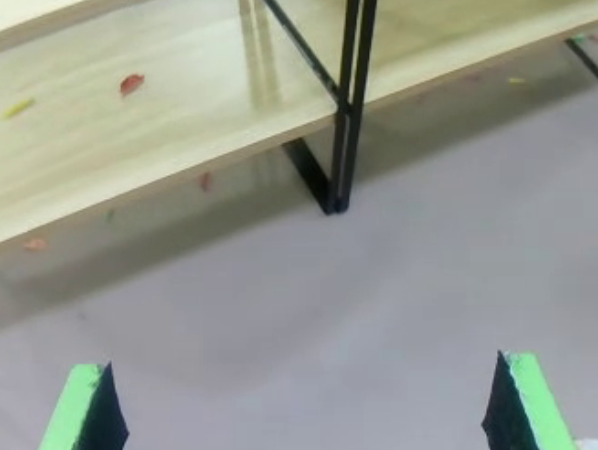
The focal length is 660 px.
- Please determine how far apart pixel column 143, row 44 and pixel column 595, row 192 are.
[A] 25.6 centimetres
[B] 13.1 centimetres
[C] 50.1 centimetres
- [C] 50.1 centimetres
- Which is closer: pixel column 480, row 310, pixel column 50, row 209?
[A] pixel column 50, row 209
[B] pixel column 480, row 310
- [A] pixel column 50, row 209
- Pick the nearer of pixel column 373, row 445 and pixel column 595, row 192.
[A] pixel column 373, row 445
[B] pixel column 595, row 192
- [A] pixel column 373, row 445
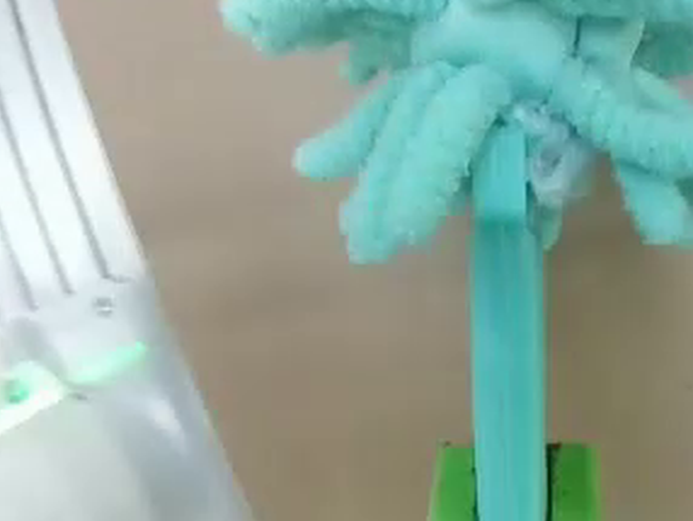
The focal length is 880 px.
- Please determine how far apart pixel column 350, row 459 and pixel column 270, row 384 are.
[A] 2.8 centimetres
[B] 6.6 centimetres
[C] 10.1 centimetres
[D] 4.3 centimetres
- [D] 4.3 centimetres
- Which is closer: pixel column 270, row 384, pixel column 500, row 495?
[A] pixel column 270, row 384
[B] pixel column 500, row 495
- [B] pixel column 500, row 495
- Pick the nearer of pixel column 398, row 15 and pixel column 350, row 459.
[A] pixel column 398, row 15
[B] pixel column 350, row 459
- [A] pixel column 398, row 15
